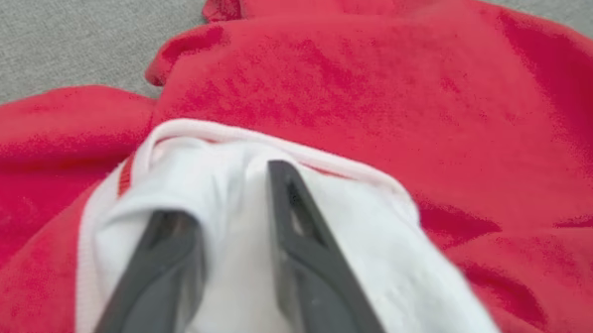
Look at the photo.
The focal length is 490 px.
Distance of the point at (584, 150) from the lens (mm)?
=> 178 mm
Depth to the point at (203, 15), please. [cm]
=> 20.7 cm
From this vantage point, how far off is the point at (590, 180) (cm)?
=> 17.3 cm
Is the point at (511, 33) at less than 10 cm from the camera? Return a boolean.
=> False
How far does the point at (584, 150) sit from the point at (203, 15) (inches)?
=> 6.1 in
